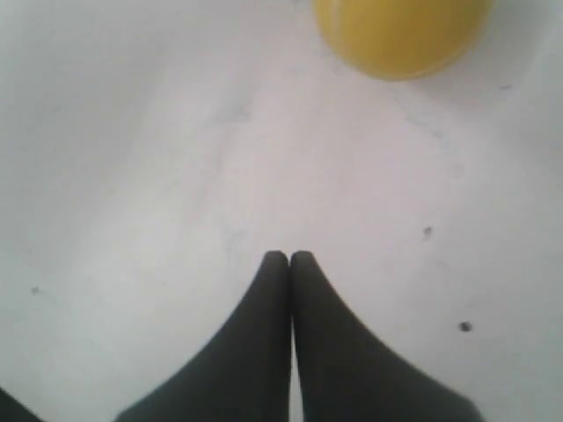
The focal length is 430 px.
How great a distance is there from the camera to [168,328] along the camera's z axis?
233 mm

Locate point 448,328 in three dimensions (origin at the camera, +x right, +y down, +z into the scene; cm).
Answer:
(7.3, 6.0, 19.0)

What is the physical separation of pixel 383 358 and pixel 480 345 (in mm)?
140

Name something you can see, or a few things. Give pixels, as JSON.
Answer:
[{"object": "yellow tennis ball", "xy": [400, 36]}]

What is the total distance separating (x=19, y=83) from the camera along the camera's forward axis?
0.842ft

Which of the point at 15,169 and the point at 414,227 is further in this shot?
the point at 15,169

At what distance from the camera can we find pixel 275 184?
0.695 feet

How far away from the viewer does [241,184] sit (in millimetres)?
217

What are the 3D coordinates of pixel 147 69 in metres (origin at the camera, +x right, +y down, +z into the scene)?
(-0.070, -0.064, 0.232)

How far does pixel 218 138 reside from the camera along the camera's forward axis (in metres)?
0.220

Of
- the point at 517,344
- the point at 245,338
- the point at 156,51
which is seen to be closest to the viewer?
the point at 245,338

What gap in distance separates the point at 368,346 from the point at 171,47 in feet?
0.643

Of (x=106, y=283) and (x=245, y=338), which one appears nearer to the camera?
(x=245, y=338)

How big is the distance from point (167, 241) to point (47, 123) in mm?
101

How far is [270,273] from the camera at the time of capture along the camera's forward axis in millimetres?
100

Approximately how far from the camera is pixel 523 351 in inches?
7.16

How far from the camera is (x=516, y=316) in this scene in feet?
0.598

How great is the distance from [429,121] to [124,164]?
15.8 cm
